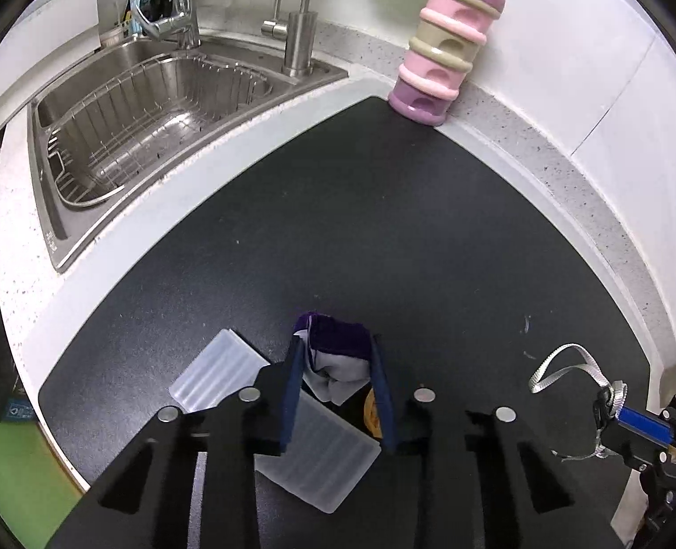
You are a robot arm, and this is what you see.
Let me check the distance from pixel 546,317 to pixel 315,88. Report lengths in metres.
0.345 metres
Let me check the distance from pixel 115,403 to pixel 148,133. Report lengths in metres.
0.489 metres
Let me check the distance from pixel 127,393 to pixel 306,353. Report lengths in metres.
0.114 metres
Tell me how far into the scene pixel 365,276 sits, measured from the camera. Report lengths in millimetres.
174 millimetres
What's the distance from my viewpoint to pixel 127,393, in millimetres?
113 millimetres
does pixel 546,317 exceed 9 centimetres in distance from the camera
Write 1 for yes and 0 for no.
1
